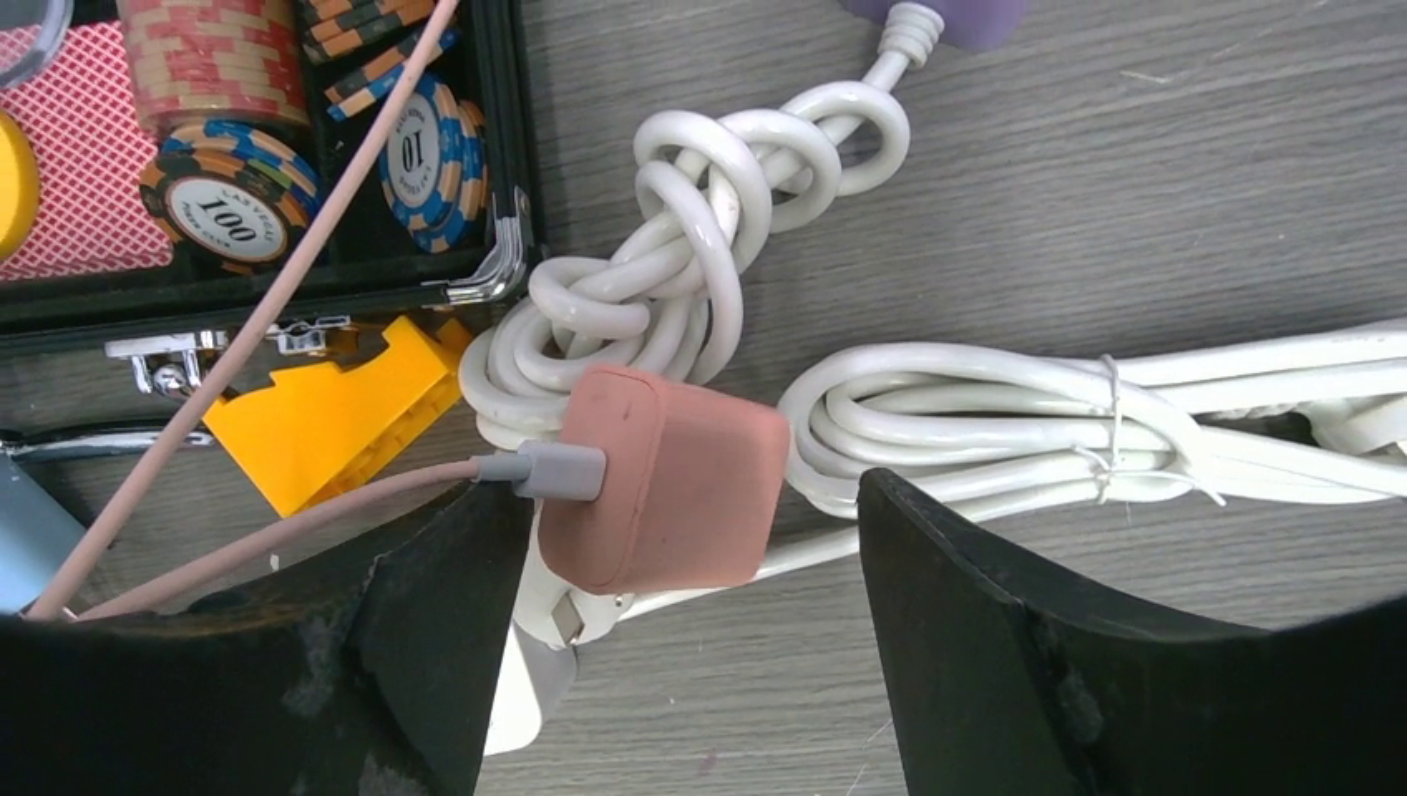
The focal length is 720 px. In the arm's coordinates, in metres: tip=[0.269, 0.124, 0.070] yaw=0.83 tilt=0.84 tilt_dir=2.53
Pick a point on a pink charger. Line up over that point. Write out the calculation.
Pink charger: pixel (671, 531)
Spot straight below the gripper: (692, 481)
Gap right in the picture ≈ -0.002 m
Gap up in the picture ≈ -0.007 m
Picture right, in the arm's axes = (cos(yaw), sin(yaw)) = (cos(0.83), sin(0.83)) = (0.675, 0.738)
Picture up, in the arm's axes = (-sin(yaw), cos(yaw)) = (-0.738, 0.675)
Move = gap right * picture right + gap up * picture up = -0.002 * (0.675, 0.738) + (-0.007) * (-0.738, 0.675) = (0.004, -0.006) m
Goal = tip + move = (0.269, 0.124) + (0.004, -0.006) = (0.273, 0.118) m
Length of the move = sqrt(0.004^2 + (-0.006)^2) = 0.007 m
Lined up before moving (within 0.02 m)? 0.007 < 0.02, so yes
